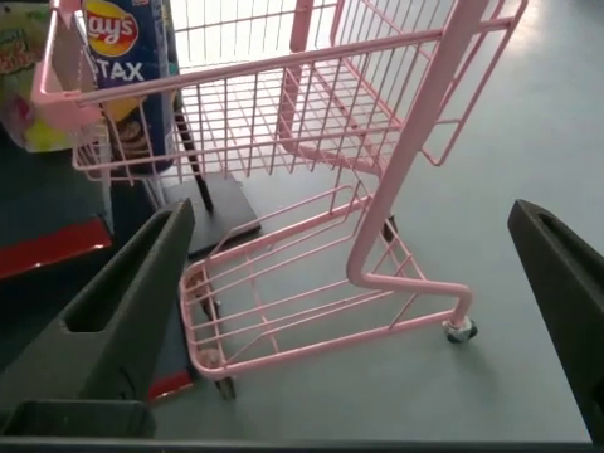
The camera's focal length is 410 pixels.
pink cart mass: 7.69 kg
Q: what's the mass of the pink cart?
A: The pink cart's mass is 7.69 kg.
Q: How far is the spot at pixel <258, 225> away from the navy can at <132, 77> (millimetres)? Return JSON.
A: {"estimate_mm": 872}
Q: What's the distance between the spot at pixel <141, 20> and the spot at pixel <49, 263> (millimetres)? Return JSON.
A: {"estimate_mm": 377}
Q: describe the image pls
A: A wrist or gripper camera looks down at a pink wire shopping cart on a grey floor, with snack packaging at the upper left and dark gripper fingers at both sides.
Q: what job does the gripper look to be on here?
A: It looks like a shopping task, with the gripper working at a small pink cart that has groceries in it.
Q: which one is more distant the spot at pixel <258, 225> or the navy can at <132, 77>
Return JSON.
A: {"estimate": "spot at pixel <258, 225>"}
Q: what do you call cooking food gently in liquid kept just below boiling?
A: simmering
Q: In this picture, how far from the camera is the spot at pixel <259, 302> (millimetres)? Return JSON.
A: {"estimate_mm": 1055}
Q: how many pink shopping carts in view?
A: just one
